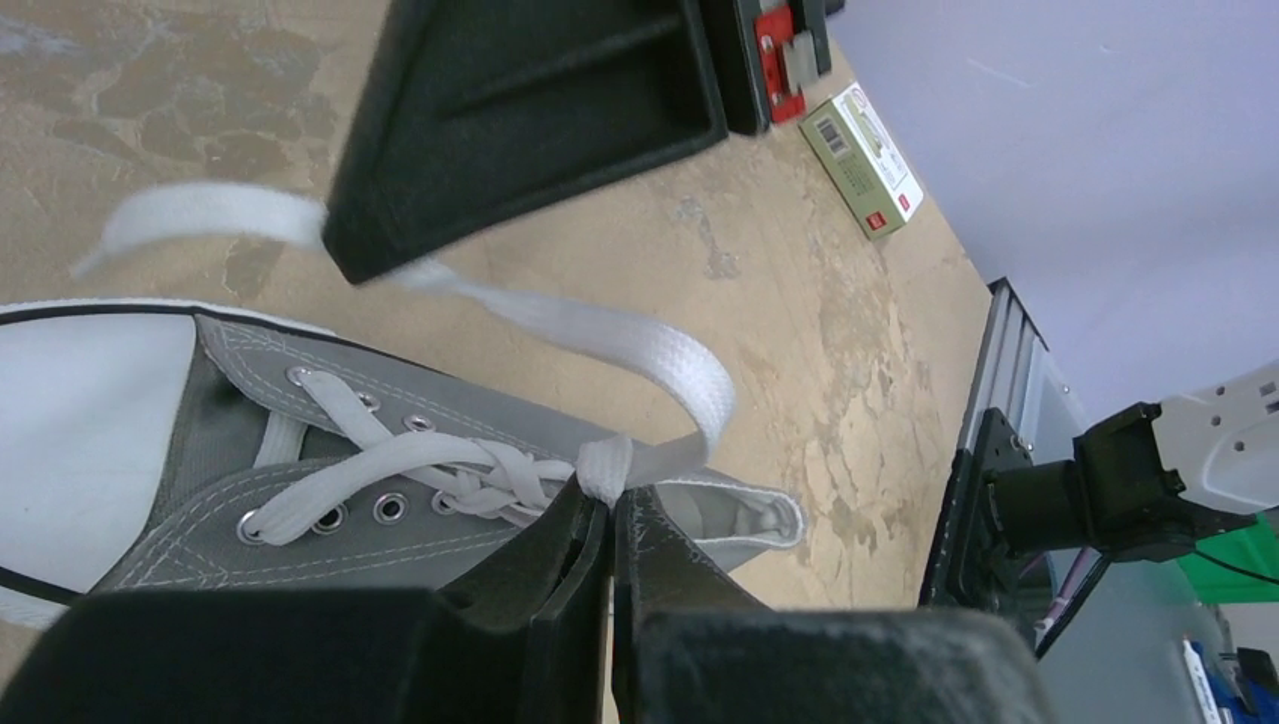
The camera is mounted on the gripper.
Q1. What is the maximum extent of the small box at (845,131)?
A1. Estimated 0.11 m.

Q2. Find the distance between the small box at (845,131) and the shoe at (237,453).
A2. It comes to 0.46 m.

Q3. Who's farther from the camera here, the small box at (845,131) or the shoe at (237,453)?
A3. The small box is deeper.

